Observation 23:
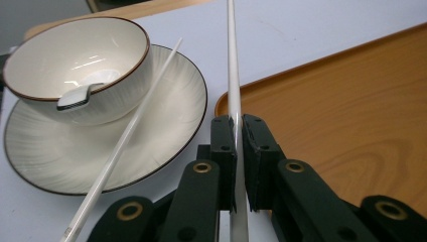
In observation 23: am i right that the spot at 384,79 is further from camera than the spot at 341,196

yes

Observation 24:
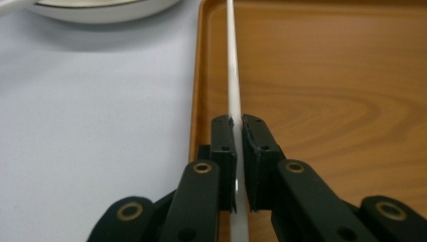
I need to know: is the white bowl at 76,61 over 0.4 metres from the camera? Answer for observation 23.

no

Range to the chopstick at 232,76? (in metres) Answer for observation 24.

0.145 metres

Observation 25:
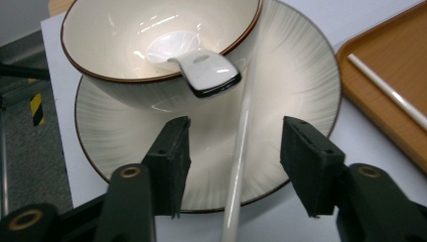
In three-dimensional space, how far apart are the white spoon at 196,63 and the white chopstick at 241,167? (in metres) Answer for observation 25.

0.059 metres

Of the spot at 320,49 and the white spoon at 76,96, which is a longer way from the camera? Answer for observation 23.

the spot at 320,49

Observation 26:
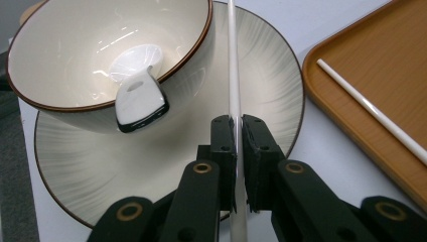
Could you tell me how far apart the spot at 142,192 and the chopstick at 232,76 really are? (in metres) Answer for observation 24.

0.089 metres

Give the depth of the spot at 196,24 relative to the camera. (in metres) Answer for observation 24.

0.190 metres

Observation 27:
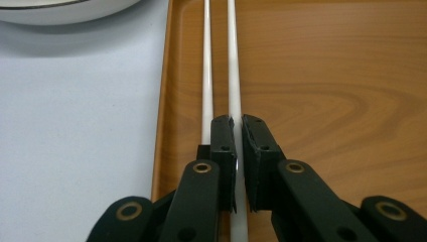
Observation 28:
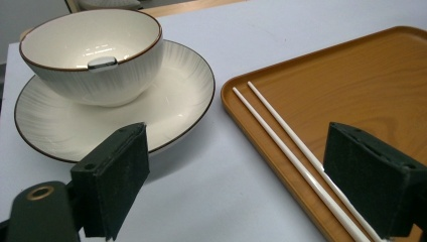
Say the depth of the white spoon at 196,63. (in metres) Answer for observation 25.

0.081 metres

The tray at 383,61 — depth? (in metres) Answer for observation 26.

0.163 metres

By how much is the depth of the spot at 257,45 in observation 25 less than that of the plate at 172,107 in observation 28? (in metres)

0.046 metres

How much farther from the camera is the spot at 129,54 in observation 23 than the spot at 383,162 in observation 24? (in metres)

0.094 metres

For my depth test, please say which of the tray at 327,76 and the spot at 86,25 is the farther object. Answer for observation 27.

the spot at 86,25

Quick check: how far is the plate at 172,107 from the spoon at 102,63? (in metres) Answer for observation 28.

0.101 metres

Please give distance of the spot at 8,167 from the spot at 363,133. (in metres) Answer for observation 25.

1.345 metres

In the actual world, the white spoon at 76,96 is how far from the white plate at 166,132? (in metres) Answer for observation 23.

0.094 metres

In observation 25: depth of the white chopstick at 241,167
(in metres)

0.113 metres

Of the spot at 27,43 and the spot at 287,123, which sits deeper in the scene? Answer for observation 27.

the spot at 27,43

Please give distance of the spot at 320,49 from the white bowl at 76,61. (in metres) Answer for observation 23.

0.294 metres

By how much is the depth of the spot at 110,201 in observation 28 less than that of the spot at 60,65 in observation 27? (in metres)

0.081 metres

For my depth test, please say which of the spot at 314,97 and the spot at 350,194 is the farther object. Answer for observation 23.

the spot at 314,97

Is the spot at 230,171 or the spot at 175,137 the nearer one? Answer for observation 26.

the spot at 230,171

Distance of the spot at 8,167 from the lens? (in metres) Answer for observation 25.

0.986 metres

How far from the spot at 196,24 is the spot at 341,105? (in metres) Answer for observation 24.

0.132 metres

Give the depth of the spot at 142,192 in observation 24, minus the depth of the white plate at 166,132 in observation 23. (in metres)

-0.098 metres

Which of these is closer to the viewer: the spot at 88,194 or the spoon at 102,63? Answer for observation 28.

the spot at 88,194

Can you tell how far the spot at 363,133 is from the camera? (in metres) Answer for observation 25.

0.148 metres

